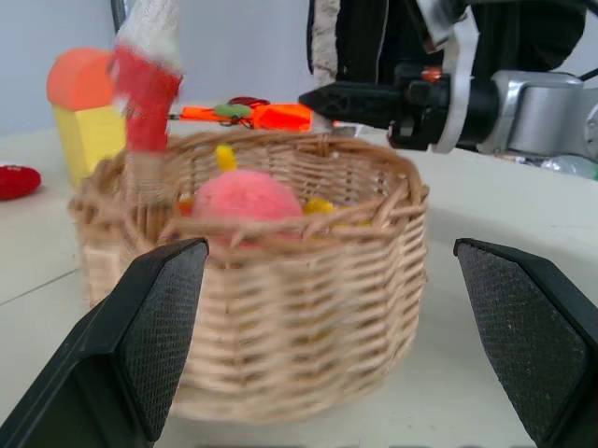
<question>Seen from the camera, which is farther off, point 196,274 or point 351,295?</question>
<answer>point 351,295</answer>
<question>What's the depth of point 147,392 in this frame in cm?</question>
<answer>6.5</answer>
<question>Compute the depth of point 437,86 in camera coordinates. Use cm.</question>
<answer>23.7</answer>
<question>From this vantage point, how far off is point 488,94 in cm?</question>
<answer>24.2</answer>
<question>Between point 488,94 and point 437,86, what's the distance in cm?</question>
<answer>3.6</answer>
<question>From this vantage point, how far off is point 496,274 in cm?</question>
<answer>8.5</answer>
